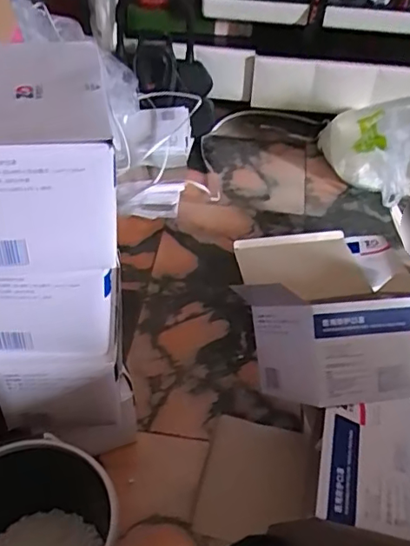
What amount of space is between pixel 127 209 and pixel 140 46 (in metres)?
0.701

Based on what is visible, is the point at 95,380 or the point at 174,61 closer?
the point at 95,380

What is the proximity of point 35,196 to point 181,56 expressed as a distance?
1.392 m

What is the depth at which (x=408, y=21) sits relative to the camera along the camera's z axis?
6.027 ft

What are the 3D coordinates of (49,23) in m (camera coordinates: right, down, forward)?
(-0.478, -0.764, 1.758)

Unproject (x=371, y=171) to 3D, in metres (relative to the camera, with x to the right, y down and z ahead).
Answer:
(0.490, -0.297, 1.677)

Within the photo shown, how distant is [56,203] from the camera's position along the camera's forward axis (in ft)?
2.058

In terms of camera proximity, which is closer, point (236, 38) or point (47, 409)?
point (47, 409)

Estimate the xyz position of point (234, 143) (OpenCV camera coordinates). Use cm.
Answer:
(9.6, -42.7, 188.4)

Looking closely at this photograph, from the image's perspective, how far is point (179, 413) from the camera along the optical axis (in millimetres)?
1125

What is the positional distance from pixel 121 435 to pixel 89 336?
0.327m

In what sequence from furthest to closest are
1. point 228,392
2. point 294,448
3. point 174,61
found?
point 174,61, point 228,392, point 294,448

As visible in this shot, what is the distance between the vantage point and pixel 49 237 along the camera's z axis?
0.654m

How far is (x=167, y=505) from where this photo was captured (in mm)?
981

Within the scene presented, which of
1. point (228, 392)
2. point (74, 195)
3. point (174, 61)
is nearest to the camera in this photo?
point (74, 195)

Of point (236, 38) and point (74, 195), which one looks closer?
point (74, 195)

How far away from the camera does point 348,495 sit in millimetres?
826

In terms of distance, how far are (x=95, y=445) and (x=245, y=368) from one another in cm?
37.4

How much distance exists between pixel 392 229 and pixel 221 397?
710 millimetres

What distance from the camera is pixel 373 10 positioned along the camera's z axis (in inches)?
68.63

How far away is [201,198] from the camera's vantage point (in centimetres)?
167.0

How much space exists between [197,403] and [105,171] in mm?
665

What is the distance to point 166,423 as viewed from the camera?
1103 mm
